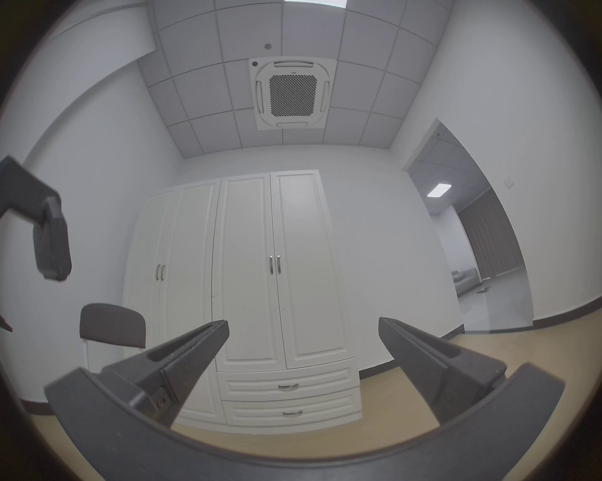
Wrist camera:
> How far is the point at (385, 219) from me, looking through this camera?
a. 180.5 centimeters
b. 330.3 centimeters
a.
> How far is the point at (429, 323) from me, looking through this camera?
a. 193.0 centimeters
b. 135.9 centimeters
b.
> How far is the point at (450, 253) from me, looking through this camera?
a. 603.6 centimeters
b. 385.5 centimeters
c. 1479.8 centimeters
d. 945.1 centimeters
b.
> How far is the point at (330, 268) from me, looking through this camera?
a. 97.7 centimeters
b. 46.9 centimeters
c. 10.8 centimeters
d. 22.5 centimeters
a.
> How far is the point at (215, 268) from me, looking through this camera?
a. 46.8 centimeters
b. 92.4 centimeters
b.
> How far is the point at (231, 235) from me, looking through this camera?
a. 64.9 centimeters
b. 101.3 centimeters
b.
